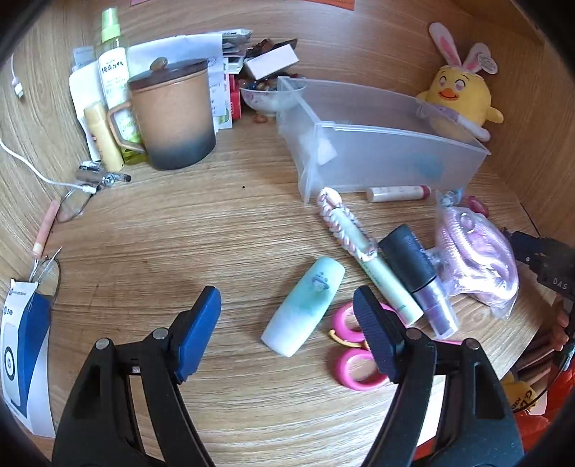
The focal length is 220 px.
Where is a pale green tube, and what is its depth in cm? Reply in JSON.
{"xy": [306, 305], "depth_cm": 12.5}
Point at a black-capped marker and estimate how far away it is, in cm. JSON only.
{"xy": [413, 266], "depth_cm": 12.8}
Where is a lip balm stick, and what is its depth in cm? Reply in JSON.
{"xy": [397, 193], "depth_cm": 20.0}
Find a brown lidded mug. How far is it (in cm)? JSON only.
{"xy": [173, 115], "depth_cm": 17.2}
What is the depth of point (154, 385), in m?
0.046
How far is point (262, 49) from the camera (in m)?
0.221
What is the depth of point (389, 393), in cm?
10.1
